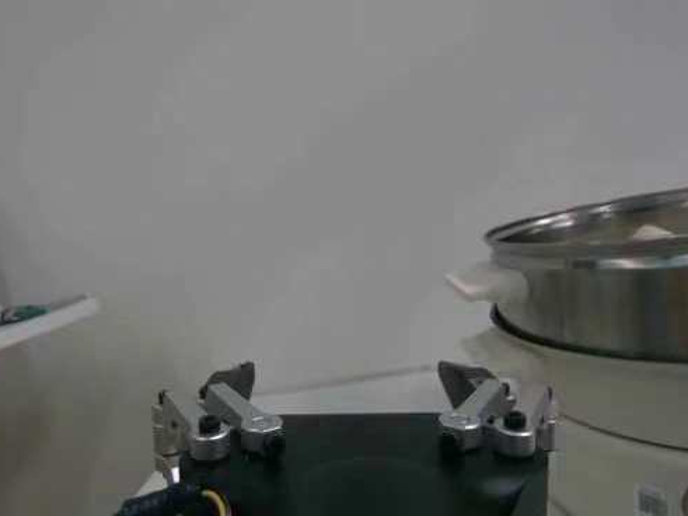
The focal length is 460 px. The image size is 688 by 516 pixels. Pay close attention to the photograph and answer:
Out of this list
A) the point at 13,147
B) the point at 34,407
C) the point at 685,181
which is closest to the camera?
the point at 685,181

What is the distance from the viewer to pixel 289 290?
2.334ft

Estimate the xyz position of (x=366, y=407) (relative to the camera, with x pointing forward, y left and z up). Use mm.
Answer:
(625, -29, -203)

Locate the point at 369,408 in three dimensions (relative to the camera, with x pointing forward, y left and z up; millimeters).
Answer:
(619, -33, -203)

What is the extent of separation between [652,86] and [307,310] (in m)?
0.570

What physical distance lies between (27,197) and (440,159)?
65.2cm

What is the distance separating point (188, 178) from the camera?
694mm

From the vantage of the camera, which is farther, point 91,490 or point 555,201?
point 91,490

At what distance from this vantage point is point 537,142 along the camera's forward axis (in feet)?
2.147

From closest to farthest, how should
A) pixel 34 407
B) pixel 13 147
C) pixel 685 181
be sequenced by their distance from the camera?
pixel 685 181 → pixel 13 147 → pixel 34 407

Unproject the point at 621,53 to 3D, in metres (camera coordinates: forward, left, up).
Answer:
(0.630, -0.370, 0.272)

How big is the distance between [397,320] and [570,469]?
0.382 meters

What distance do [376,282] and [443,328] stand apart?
0.124 meters

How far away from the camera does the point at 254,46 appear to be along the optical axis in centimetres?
66.0

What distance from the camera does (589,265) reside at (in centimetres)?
28.7

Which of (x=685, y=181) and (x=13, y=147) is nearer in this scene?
(x=685, y=181)

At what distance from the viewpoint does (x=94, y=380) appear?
2.478 feet

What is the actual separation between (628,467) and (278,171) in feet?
1.782

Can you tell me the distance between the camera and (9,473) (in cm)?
79.2

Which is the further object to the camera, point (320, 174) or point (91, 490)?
point (91, 490)

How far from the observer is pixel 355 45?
0.651m

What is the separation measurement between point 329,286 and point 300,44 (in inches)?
13.95

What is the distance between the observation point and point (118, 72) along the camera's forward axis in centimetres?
67.7
